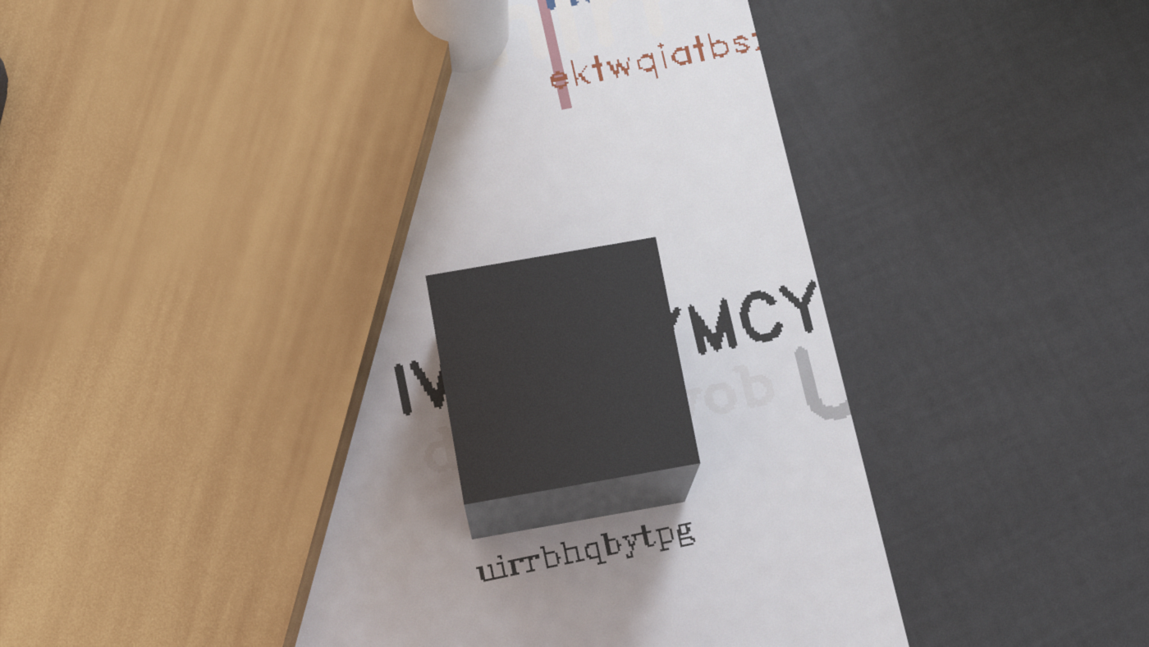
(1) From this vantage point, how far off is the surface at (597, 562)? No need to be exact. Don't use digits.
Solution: Three hundred fifty millimetres
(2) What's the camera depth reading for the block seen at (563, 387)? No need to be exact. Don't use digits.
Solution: Three hundred twenty millimetres
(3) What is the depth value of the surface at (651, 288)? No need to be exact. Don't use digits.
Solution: Three hundred twenty-four millimetres
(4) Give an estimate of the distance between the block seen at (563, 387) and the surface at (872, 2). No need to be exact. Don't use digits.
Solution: One hundred four millimetres
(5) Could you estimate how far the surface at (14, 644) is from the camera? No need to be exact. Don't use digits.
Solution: Three hundred thirty-one millimetres
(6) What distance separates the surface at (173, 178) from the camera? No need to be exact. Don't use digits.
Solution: Three hundred fifty-one millimetres
